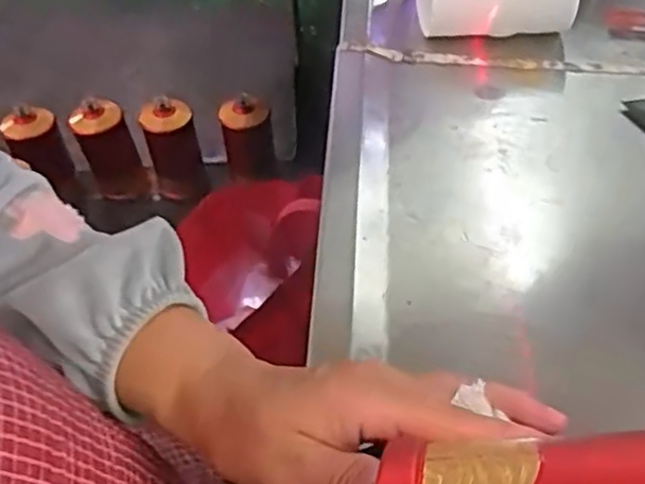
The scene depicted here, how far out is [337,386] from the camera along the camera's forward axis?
27.4 centimetres

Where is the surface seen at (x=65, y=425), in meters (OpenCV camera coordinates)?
(-0.090, 0.066, 0.258)

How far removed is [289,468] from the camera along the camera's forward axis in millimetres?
262

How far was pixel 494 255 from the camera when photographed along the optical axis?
0.443 meters

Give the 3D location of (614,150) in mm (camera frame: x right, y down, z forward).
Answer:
(223, -69, 520)

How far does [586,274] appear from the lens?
0.436 metres

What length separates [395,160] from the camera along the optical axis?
20.18 inches

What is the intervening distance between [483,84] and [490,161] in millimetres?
102

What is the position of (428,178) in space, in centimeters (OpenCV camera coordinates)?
(7.6, -4.3, 49.6)

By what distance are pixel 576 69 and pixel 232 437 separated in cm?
46.4

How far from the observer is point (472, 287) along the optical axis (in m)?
0.428

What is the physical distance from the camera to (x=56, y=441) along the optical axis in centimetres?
25.0

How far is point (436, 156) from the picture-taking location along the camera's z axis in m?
0.518

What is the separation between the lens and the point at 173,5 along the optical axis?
87.78 inches

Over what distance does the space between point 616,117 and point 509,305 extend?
0.740 ft

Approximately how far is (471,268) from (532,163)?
120mm
